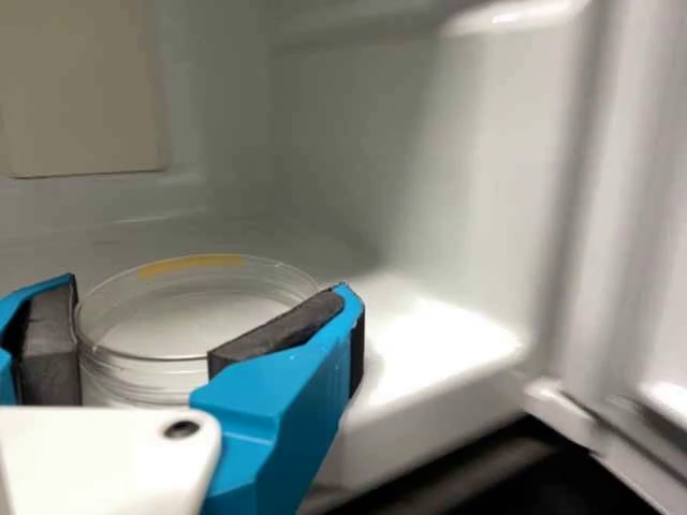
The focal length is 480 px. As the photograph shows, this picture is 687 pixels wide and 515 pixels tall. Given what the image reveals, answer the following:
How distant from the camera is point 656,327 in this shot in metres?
0.155

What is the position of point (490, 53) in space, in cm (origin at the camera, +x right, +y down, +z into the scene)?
(5.6, -7.5, 18.1)

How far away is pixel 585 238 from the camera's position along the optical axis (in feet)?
0.584

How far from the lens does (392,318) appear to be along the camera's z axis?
222mm

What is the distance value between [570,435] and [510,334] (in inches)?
1.84

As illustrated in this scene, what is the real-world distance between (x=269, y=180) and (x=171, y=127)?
0.082 m

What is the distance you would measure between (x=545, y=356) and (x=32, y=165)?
327mm

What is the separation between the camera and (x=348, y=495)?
16.9 centimetres

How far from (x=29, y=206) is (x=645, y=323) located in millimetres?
352

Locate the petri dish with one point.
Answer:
(161,322)

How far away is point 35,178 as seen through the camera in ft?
1.058

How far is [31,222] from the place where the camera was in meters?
0.324

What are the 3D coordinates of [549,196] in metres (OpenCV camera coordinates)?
(0.076, -0.020, 0.176)

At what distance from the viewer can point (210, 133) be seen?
1.186 ft

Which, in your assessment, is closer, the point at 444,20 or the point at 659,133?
the point at 659,133

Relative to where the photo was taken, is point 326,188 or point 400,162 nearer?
point 400,162

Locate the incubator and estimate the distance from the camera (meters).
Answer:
(429, 204), 0.228 meters

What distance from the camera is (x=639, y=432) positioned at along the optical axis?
166mm

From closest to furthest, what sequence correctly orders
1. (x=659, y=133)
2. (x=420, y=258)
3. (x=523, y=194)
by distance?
(x=659, y=133), (x=523, y=194), (x=420, y=258)
